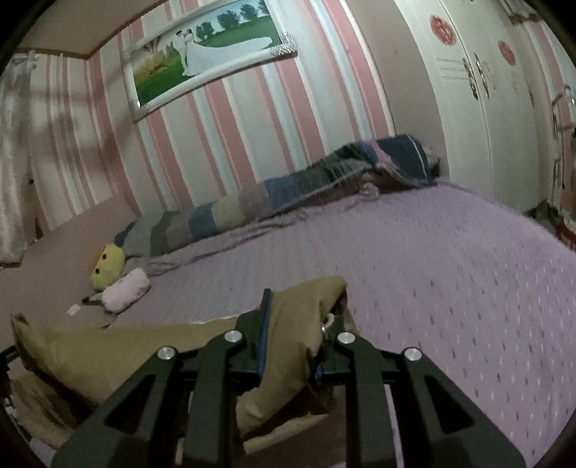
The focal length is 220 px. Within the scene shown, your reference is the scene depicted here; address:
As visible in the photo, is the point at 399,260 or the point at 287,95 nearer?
the point at 399,260

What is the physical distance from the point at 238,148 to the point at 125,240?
1.004 metres

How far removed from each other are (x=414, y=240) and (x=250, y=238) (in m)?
0.745

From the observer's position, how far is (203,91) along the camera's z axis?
1222 millimetres

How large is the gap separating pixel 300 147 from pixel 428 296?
4.281 ft

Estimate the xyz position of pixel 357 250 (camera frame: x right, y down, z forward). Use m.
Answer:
(0.221, 0.048, 0.728)

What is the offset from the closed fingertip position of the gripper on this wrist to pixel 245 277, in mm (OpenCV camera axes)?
(-168, 115, 659)

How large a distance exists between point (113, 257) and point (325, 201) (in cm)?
126.8

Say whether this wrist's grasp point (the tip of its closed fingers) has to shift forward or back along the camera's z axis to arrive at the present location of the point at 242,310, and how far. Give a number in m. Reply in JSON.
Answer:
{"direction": "forward", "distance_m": 0.494}

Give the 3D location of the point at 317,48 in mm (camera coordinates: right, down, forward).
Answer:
(183, -1332, 1159)

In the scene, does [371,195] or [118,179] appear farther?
[118,179]

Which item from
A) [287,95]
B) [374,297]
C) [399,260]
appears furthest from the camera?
[287,95]

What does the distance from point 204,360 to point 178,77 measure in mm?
1792

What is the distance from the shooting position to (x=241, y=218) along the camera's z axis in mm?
1117

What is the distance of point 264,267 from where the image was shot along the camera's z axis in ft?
2.686

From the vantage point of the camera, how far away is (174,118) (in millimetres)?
1288

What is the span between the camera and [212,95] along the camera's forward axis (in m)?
1.248

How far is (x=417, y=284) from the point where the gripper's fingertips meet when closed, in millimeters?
484

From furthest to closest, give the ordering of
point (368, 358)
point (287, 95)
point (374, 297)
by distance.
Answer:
point (287, 95)
point (374, 297)
point (368, 358)

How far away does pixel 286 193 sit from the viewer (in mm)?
1099

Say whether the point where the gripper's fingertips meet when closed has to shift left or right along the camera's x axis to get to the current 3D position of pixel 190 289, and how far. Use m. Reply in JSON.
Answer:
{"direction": "left", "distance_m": 0.414}

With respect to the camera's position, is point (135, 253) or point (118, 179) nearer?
point (135, 253)

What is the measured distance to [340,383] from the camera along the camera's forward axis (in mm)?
63

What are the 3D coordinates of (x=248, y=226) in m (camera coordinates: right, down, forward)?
(-0.219, -0.044, 1.106)

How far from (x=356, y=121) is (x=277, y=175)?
69.8 cm

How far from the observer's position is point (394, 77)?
1.062 meters

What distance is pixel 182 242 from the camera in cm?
114.1
